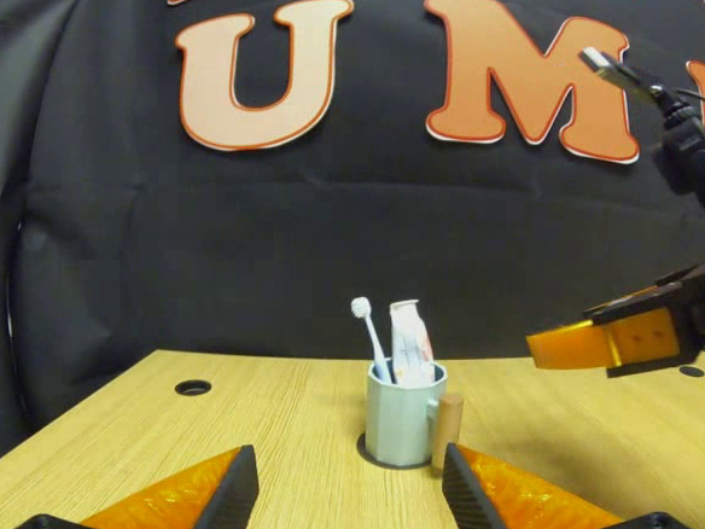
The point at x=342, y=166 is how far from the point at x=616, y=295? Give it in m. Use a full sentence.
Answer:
As the crow flies, the point at x=616, y=295 to the point at x=342, y=166 is 0.567 m.
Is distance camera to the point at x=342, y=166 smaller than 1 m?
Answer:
yes
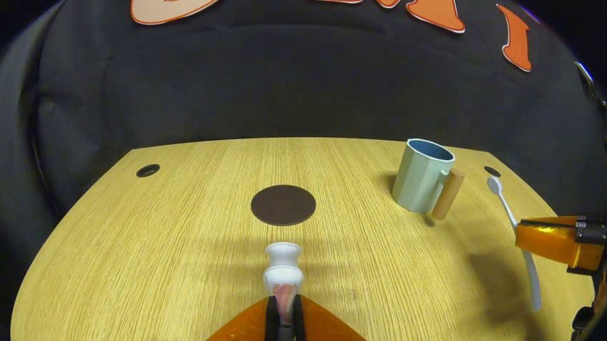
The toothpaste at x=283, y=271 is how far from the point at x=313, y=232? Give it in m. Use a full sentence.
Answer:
As the crow flies, the point at x=313, y=232 to the toothpaste at x=283, y=271 is 0.152 m.
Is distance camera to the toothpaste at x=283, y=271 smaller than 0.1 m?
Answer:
no
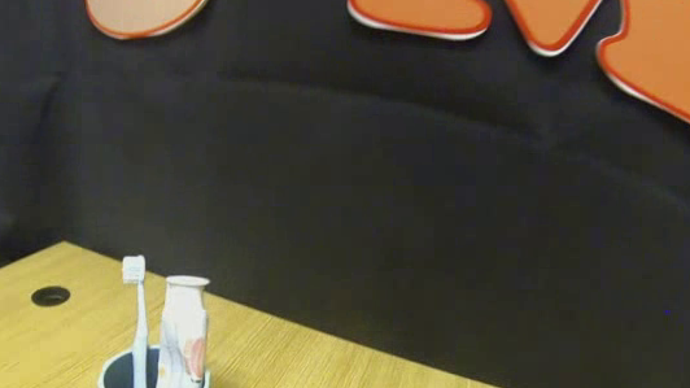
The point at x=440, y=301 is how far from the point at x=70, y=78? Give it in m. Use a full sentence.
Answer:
As the crow flies, the point at x=70, y=78 to the point at x=440, y=301 is 0.643 m.
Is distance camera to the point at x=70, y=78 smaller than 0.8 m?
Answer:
yes
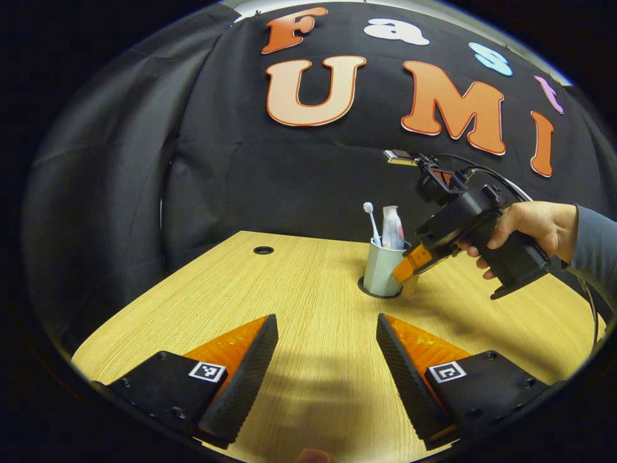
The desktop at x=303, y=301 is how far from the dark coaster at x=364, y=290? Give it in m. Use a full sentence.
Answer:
As the crow flies, the dark coaster at x=364, y=290 to the desktop at x=303, y=301 is 0.128 m.
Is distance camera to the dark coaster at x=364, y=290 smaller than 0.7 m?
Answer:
yes
